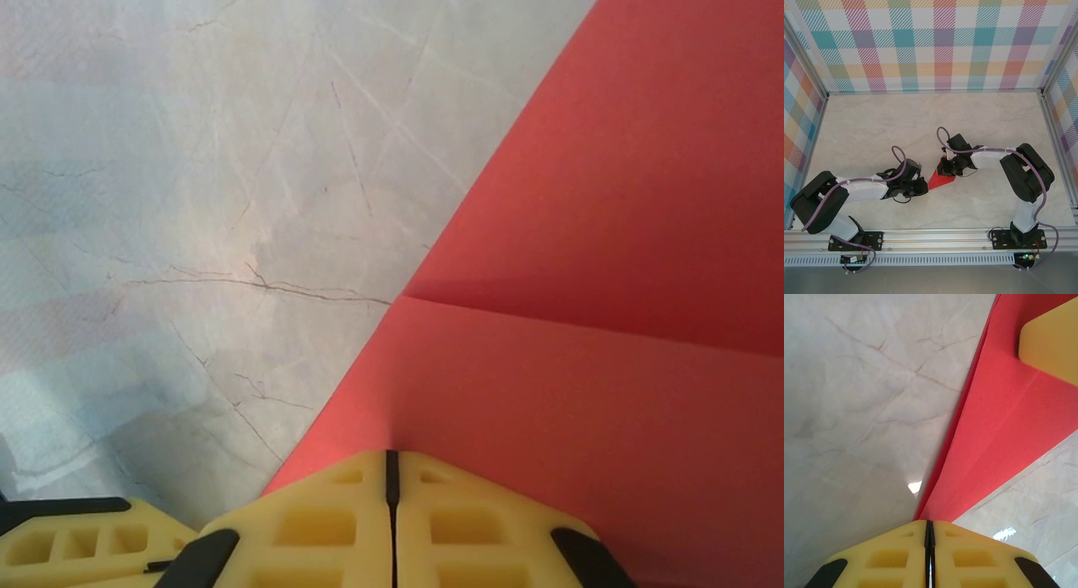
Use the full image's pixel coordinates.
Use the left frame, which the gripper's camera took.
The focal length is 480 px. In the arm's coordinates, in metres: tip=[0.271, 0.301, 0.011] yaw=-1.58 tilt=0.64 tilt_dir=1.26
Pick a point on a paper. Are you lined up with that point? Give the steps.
Paper: pixel (613, 368)
Where the gripper would land, going straight down: (397, 473)
Offset right in the picture ≈ 0.036 m
Offset up in the picture ≈ 0.031 m
Picture right, in the arm's axes = (cos(yaw), sin(yaw)) = (cos(-1.58), sin(-1.58)) = (-0.009, -1.000)
Picture up, in the arm's axes = (-sin(yaw), cos(yaw)) = (1.000, -0.009)
Move = offset right · picture right + offset up · picture up = 0.036 · (-0.009, -1.000) + 0.031 · (1.000, -0.009) = (0.031, -0.036) m
Target = tip + move = (0.271, 0.301) + (0.031, -0.036) = (0.302, 0.265) m
Length of the move = √(0.031² + (-0.036)²) = 0.048 m
Lined up (within 0.02 m)? 0.048 ≥ 0.02, so no
